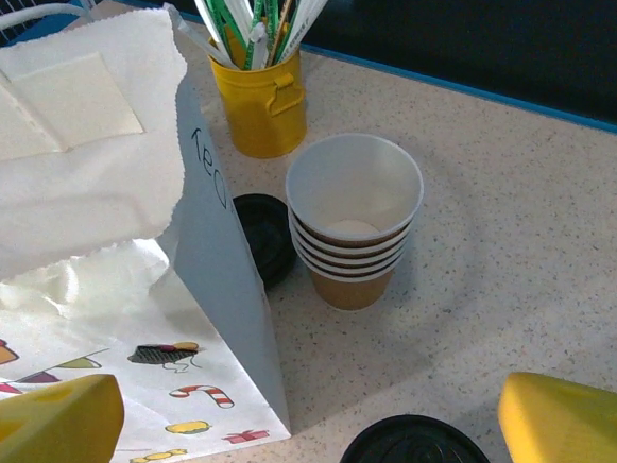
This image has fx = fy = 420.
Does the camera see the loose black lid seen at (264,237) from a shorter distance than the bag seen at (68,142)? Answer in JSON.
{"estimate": false}
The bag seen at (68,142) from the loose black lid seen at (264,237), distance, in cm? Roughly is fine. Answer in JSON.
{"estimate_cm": 21}
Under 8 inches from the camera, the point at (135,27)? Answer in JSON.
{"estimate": true}
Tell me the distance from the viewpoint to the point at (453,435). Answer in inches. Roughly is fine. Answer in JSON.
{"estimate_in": 9}
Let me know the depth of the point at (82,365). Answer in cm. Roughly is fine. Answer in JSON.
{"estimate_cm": 14}
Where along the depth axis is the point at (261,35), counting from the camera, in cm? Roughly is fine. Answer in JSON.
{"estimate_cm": 42}
